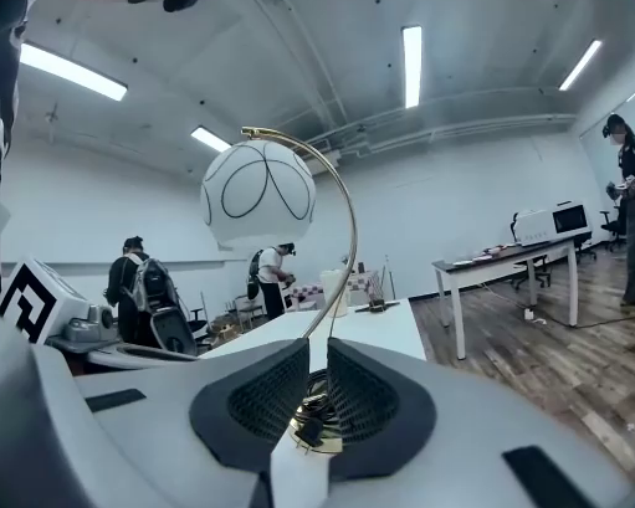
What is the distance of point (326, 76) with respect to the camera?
188.9 cm

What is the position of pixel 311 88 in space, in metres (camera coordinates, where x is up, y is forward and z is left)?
(2.368, 2.155, 0.091)

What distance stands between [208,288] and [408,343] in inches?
145.42

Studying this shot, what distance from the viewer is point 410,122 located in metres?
2.874

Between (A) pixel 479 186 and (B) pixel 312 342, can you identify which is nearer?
(B) pixel 312 342

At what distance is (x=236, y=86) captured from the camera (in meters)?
1.831

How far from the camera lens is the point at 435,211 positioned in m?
3.015

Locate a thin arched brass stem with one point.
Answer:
[353,225]

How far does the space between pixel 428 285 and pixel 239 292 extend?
151.28 inches

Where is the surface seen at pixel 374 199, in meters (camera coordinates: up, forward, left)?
(1.034, 3.400, -1.088)

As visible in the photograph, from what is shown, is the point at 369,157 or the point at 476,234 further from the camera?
the point at 369,157

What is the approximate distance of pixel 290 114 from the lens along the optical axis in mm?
2582

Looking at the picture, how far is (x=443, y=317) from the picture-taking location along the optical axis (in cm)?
187.8

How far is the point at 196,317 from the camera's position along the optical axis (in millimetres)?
2621

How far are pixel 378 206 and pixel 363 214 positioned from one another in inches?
12.42

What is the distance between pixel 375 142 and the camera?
3.032m

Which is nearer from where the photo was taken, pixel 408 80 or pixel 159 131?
pixel 408 80

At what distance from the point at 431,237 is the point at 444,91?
2.830 meters
